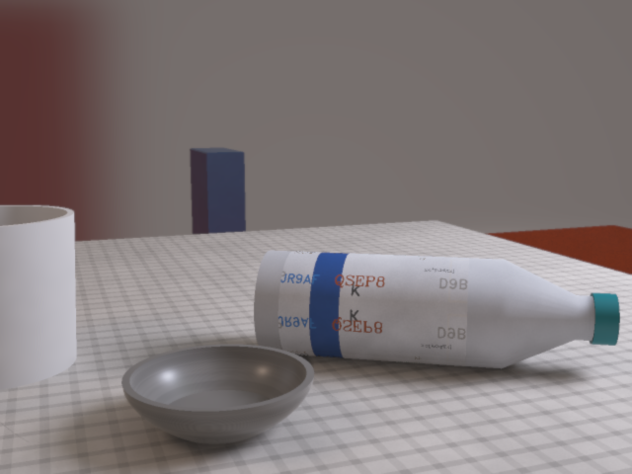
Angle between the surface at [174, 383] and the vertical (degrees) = 44
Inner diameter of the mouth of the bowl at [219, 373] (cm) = 8.5
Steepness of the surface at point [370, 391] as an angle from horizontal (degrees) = 0
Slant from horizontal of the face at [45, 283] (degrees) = 88
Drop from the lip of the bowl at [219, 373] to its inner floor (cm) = 2.0
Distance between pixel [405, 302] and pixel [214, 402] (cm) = 12.2
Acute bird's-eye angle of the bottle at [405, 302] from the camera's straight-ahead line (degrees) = 78
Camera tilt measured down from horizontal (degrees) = 10
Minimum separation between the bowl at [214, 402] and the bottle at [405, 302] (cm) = 3.6
